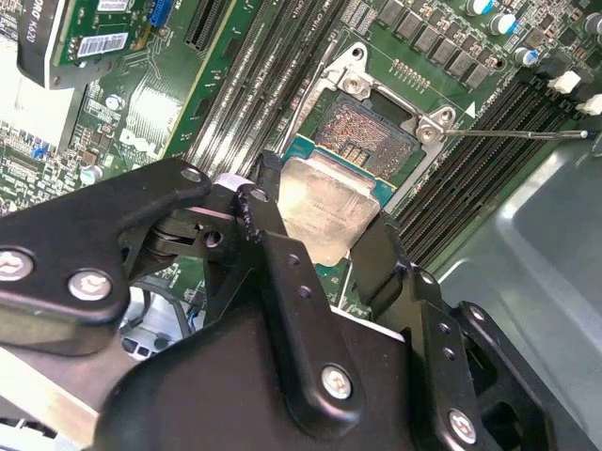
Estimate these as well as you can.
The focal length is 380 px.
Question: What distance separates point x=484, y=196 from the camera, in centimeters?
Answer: 21.1 cm

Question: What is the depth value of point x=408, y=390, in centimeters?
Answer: 7.7 cm

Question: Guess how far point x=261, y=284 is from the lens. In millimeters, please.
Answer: 81 mm

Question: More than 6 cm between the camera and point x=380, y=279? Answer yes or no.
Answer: yes

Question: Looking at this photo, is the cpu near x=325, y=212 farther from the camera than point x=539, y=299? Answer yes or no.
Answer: no

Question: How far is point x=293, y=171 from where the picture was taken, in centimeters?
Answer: 13.6 cm

